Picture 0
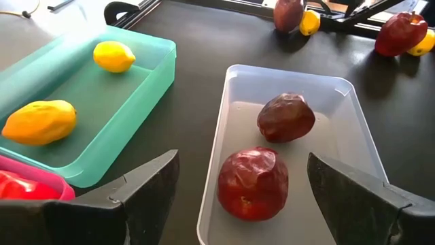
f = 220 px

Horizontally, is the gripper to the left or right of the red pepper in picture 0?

Right

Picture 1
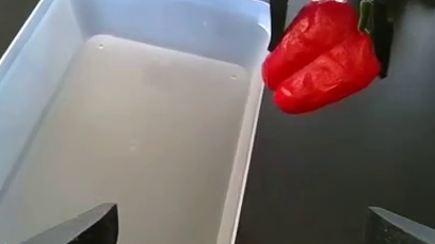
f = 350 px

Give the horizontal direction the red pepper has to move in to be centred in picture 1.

Left

